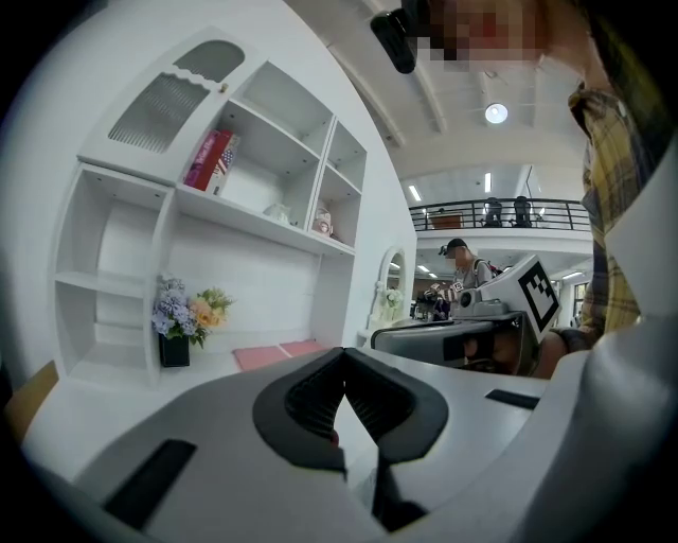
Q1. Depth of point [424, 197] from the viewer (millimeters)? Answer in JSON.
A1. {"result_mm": 4678}

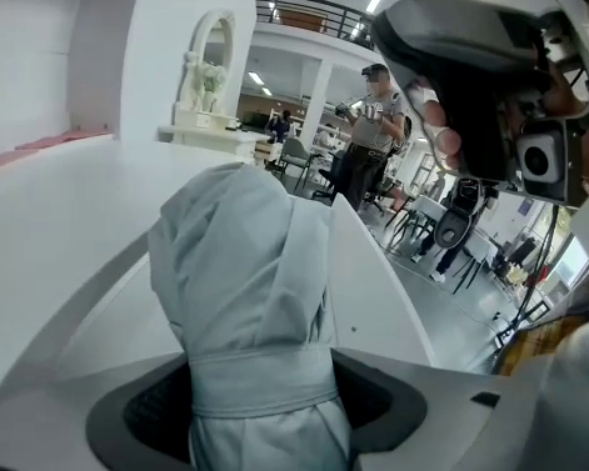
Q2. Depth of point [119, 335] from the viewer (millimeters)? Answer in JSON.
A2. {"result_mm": 124}

